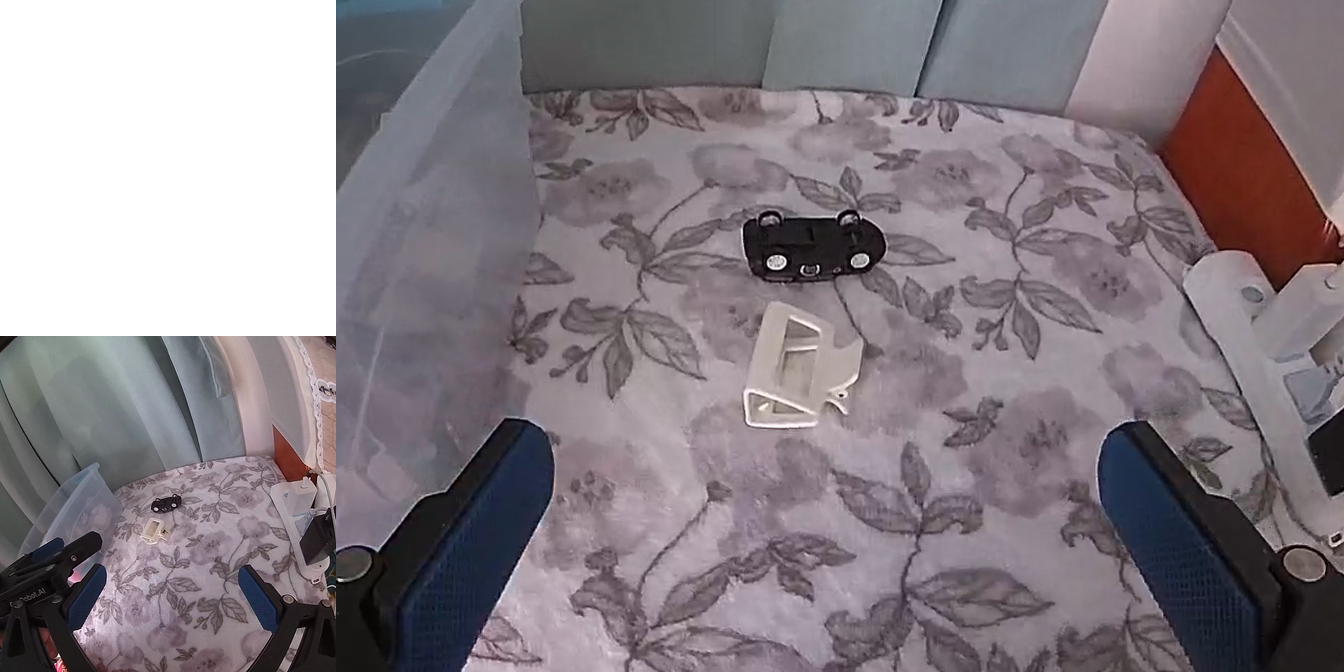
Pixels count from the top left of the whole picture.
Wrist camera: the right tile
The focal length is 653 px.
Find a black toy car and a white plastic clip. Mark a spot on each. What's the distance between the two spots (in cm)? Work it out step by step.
Black toy car: at (814, 246), depth ~ 32.7 cm
White plastic clip: at (798, 370), depth ~ 27.6 cm
Offset in the image plane ~ 5.2 cm
Depth offset = 32.7 - 27.6 = 5.1 cm
Distance = sqrt(offset in the image plane**2 + depth offset**2) = sqrt(5.2**2 + 5.1**2) = 7.3 cm
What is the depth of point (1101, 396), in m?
0.298
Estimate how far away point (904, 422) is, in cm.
28.2
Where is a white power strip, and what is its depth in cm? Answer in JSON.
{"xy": [1264, 359], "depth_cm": 28.9}
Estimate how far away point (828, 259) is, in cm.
32.4
